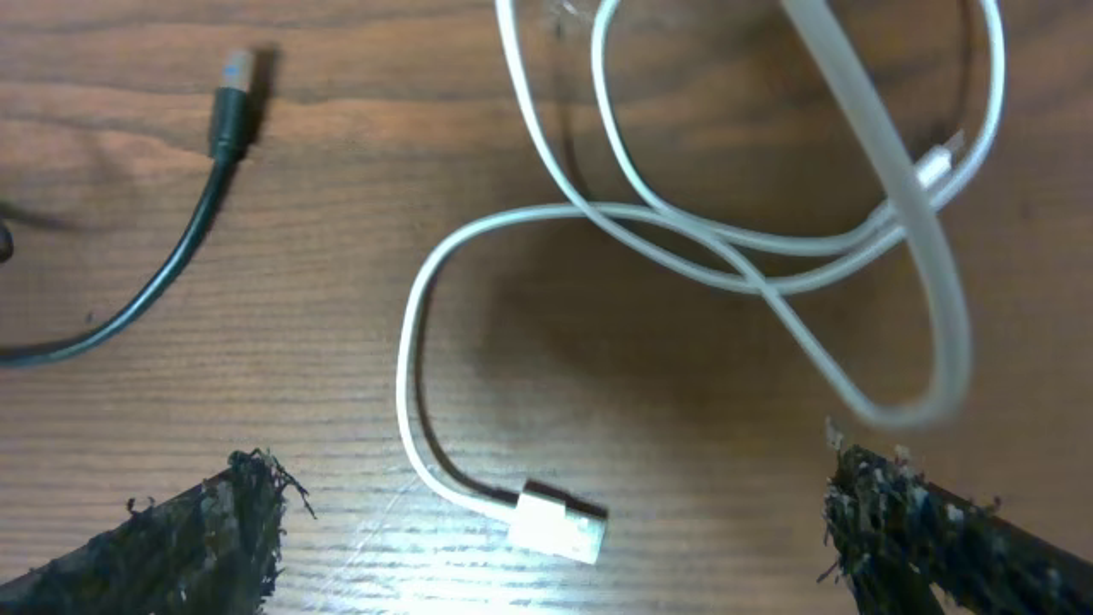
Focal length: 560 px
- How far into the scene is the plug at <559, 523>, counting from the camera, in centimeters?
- Estimated at 15.9 cm.
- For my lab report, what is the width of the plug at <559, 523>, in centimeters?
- 1.7 cm or so.
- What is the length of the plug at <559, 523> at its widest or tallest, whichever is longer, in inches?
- close to 1.0 in
